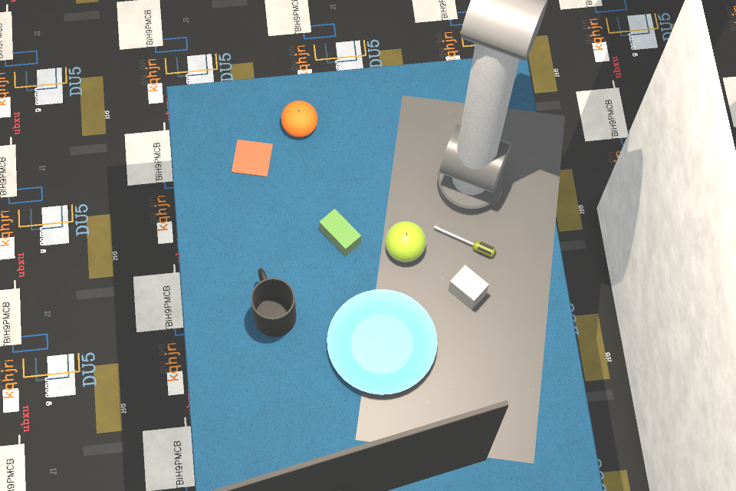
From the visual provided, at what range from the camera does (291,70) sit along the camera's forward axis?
3.861 meters

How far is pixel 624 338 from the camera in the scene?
3.571 metres

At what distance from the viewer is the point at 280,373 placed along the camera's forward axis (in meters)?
2.637

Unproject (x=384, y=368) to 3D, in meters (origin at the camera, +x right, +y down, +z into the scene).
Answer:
(0.030, 0.223, 2.639)

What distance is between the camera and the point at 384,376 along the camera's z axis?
2632 mm

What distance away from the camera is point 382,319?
2674 millimetres

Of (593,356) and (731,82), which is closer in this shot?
(593,356)

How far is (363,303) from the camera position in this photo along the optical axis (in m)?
2.673

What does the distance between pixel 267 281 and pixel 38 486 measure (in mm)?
1152

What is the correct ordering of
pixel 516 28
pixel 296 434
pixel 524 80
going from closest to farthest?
pixel 516 28 < pixel 296 434 < pixel 524 80

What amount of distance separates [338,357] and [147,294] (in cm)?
111.0

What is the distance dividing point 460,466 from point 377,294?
0.405 metres

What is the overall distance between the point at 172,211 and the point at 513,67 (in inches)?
63.28

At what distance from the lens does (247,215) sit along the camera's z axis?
274.9 centimetres

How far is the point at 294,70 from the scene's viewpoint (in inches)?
152.03

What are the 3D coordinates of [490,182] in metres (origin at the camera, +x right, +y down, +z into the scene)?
(0.221, -0.113, 2.631)

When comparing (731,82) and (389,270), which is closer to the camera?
(389,270)
